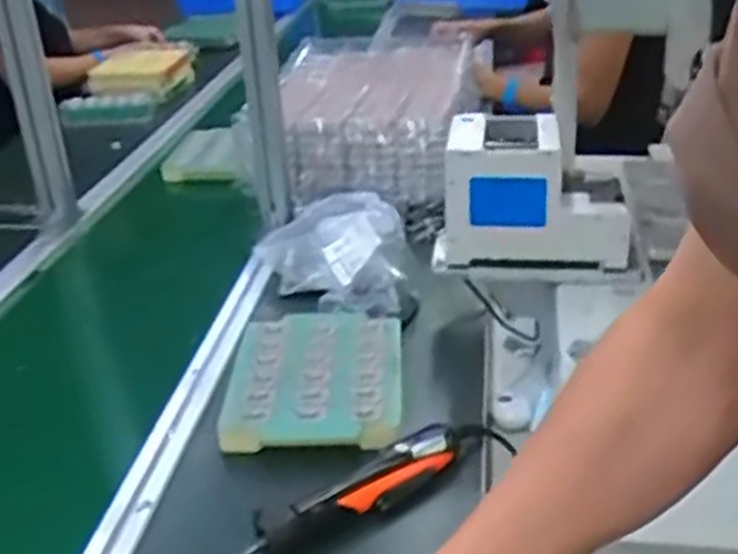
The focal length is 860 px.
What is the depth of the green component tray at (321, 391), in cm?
93.5
